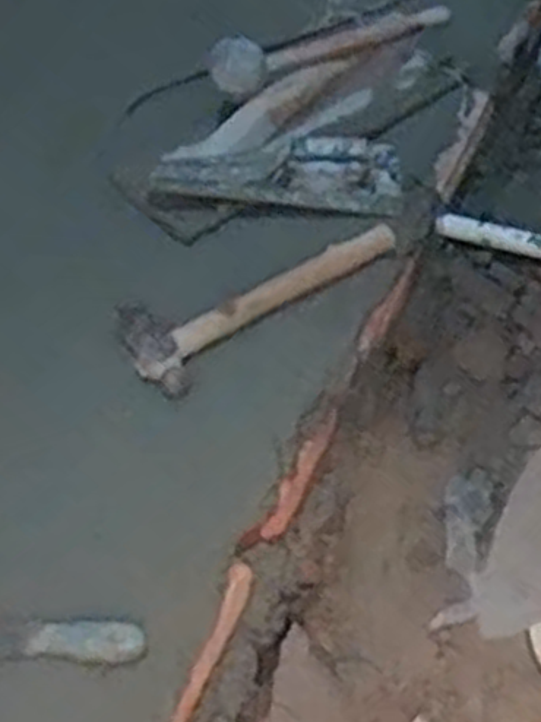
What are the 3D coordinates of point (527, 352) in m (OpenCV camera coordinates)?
(0.276, -0.009, 1.149)

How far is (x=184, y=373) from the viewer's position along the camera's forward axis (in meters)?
1.107

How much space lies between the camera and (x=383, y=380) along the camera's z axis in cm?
113.1

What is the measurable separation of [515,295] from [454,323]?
80 millimetres

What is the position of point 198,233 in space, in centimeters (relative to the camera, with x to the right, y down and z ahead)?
(-7.9, -14.2, 121.9)

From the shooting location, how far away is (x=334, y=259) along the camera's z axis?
1185 millimetres

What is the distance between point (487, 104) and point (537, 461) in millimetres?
778

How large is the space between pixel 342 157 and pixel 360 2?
1.035 feet

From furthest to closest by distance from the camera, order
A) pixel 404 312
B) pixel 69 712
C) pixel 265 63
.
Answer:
1. pixel 265 63
2. pixel 404 312
3. pixel 69 712

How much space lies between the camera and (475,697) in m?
0.919

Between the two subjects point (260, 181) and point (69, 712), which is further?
point (260, 181)

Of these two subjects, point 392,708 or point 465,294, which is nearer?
point 392,708

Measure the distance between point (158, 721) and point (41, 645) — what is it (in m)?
0.117

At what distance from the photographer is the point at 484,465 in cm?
106.7

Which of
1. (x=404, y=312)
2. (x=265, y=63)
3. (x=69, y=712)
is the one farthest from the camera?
(x=265, y=63)

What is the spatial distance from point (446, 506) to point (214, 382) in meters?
0.267

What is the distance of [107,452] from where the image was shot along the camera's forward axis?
1093 mm

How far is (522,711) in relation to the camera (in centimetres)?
90.8

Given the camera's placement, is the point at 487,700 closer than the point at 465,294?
Yes

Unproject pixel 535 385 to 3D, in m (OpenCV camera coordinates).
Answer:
(0.278, 0.025, 1.119)

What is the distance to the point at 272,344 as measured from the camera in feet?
3.777

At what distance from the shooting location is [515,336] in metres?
1.166

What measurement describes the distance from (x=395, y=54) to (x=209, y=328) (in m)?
0.488
